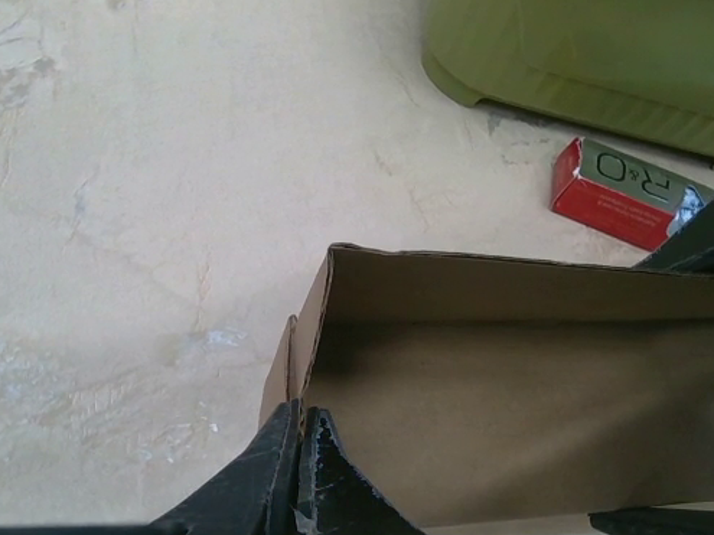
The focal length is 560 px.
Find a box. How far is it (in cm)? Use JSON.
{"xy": [606, 189], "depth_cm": 42.2}
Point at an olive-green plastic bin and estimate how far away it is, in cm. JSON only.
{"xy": [674, 62], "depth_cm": 40.5}
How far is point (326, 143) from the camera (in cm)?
43.6
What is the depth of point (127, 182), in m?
0.39
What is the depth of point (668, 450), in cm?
16.9
